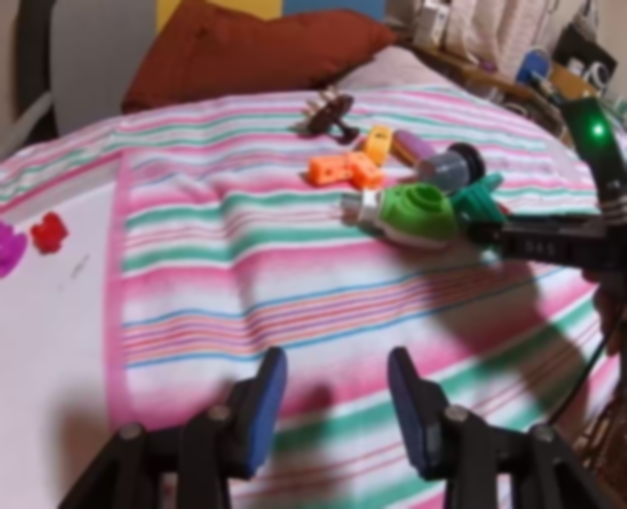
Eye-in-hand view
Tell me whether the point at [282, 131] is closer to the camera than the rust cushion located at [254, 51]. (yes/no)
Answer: yes
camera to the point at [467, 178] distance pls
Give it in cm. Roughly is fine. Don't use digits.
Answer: twenty-eight centimetres
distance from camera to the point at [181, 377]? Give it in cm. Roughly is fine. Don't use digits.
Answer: fifteen centimetres
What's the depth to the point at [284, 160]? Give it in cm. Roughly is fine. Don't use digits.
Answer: thirty centimetres
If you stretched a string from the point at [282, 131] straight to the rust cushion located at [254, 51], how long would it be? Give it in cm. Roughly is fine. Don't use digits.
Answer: twenty-five centimetres
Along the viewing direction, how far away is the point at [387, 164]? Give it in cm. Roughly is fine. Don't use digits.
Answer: thirty-three centimetres
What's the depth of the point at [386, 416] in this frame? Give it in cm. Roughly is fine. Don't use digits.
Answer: fourteen centimetres
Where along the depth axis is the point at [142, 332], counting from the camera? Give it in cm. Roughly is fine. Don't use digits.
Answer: sixteen centimetres
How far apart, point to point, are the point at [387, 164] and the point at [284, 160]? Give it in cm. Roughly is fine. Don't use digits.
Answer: twelve centimetres
